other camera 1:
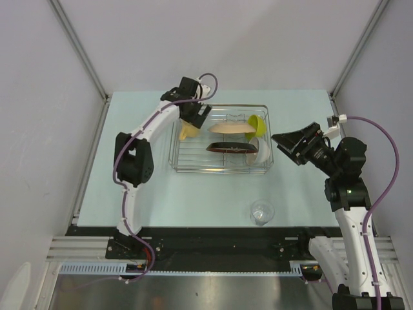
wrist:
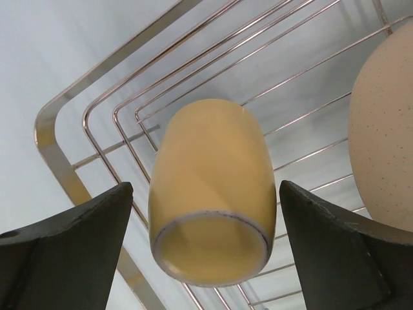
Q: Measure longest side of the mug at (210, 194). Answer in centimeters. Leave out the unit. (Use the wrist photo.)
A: 11.2
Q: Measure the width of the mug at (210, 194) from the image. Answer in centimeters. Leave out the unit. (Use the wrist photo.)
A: 6.4
